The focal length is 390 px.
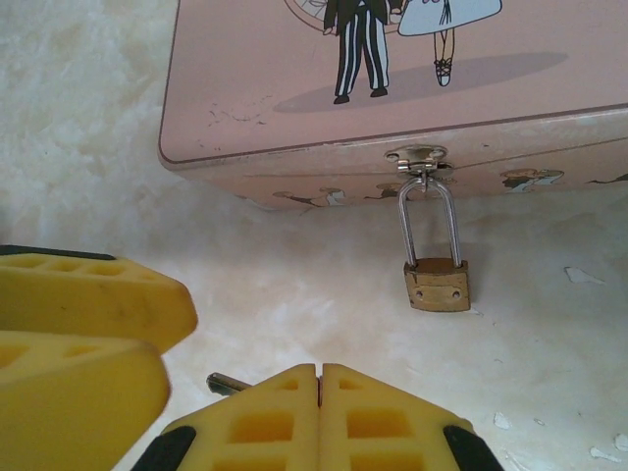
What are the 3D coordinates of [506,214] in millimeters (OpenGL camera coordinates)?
(99, 13, -198)

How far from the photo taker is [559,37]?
4.79 inches

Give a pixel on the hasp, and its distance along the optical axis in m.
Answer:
(418, 157), 0.146 m

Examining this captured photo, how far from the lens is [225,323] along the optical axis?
0.840 ft

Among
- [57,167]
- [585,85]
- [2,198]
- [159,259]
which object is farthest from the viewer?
[2,198]

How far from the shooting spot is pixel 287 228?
9.82 inches

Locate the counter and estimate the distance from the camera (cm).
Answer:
(87, 147), 35.0 cm

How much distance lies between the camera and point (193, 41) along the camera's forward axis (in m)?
0.190

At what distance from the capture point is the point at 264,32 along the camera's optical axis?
17.2 cm

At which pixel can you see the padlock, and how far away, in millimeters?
(437, 285), 185 millimeters

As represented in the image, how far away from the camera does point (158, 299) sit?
0.113 m

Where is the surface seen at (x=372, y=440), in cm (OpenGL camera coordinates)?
(0.9, -3.2, -6.0)

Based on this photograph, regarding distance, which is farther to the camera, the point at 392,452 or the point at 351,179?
the point at 351,179

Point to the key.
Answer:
[225,383]

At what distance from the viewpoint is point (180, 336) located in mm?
117

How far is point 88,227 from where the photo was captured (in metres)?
0.330

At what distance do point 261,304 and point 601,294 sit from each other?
181 mm

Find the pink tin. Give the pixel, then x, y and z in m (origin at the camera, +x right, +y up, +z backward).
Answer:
[412, 87], at (0.036, 0.055, -0.139)

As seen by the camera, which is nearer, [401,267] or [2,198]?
[401,267]

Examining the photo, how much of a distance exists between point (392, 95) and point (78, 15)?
410mm

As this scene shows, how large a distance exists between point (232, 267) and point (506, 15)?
7.98 inches

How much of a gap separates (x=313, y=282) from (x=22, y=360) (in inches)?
6.90
